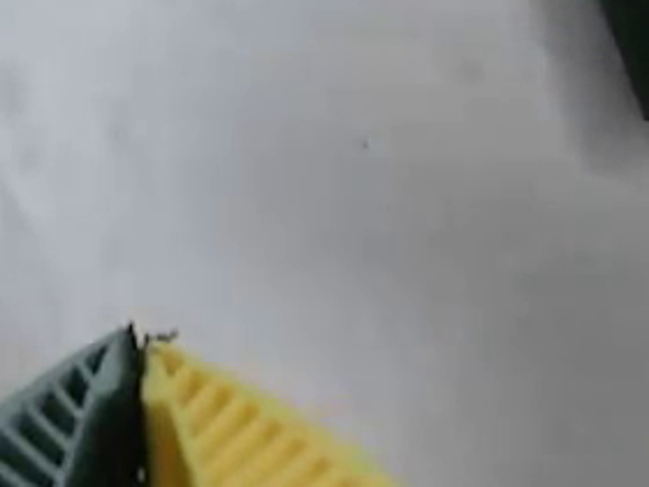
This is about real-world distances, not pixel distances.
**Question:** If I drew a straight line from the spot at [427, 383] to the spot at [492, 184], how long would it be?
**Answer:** 3.6 centimetres

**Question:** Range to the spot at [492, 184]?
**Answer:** 17.9 centimetres

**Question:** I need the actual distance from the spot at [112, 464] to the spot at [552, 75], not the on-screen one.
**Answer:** 11.0 centimetres

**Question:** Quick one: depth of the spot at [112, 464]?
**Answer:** 11.3 centimetres

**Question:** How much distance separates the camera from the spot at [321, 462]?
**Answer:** 10.7 centimetres

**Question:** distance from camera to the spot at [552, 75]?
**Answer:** 18.6 centimetres

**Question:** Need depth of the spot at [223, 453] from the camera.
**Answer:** 10.8 centimetres

